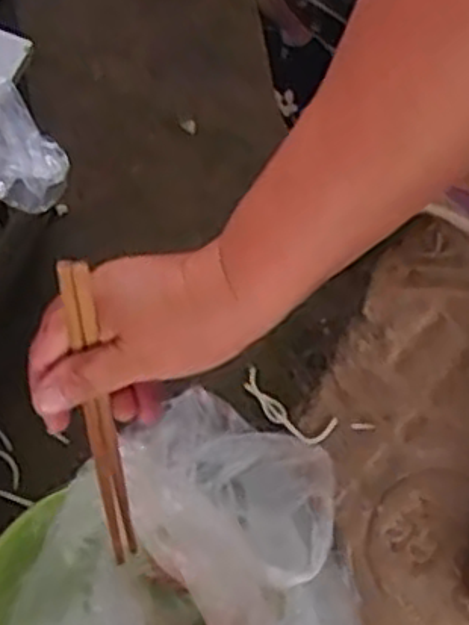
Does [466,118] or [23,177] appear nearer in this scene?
[466,118]

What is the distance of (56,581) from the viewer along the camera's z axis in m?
0.573

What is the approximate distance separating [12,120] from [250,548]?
0.913 ft

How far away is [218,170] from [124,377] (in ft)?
1.481

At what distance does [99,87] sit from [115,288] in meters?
0.428

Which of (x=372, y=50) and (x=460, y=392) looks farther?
(x=460, y=392)

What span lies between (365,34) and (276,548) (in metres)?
0.303

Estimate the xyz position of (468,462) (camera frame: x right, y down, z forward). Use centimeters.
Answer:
(18.0, 11.5, 73.1)

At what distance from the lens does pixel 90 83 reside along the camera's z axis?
2.705ft

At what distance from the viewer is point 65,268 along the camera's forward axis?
0.412 metres

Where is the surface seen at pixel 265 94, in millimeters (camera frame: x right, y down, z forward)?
(30, -208, 870)

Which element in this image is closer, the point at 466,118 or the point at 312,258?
the point at 466,118

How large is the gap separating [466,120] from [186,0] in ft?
1.750

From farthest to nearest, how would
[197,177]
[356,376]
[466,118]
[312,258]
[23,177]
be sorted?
[197,177] > [356,376] > [23,177] > [312,258] > [466,118]

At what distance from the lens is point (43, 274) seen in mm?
763

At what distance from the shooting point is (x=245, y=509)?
1.811 ft

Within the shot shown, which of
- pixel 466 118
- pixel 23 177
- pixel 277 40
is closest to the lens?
pixel 466 118

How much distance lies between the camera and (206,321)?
0.435 meters

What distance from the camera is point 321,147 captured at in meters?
0.395

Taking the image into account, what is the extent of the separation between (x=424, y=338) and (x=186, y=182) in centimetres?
26.3

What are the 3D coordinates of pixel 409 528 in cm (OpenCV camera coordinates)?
(12.9, 16.0, 70.2)

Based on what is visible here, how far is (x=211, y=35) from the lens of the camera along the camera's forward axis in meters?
0.850

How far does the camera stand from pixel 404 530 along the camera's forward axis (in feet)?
2.298
